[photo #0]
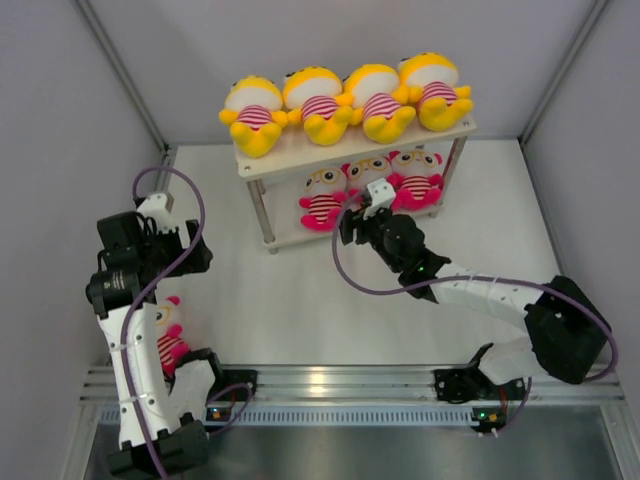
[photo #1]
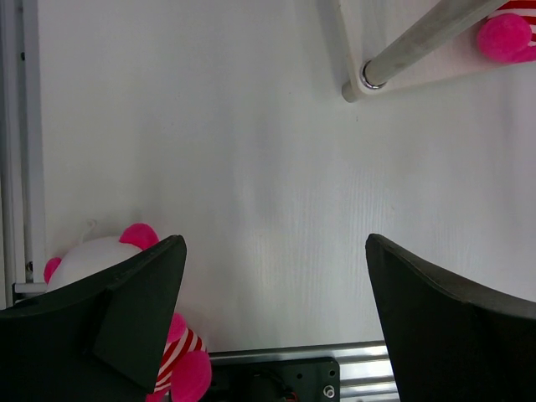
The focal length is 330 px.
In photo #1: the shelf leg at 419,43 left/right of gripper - Right.
